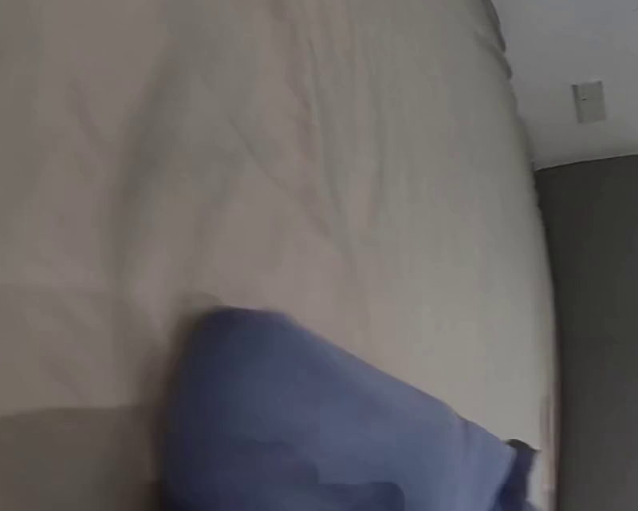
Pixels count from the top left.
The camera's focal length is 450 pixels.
1. How far away does the spot at (12, 172) sit from the point where this was shot?
78 mm
2. what is distance of the spot at (133, 457) to the camera
97 mm
3. The spot at (18, 219) vs the spot at (122, 174): is the first one nearer the camera? True or false?
True
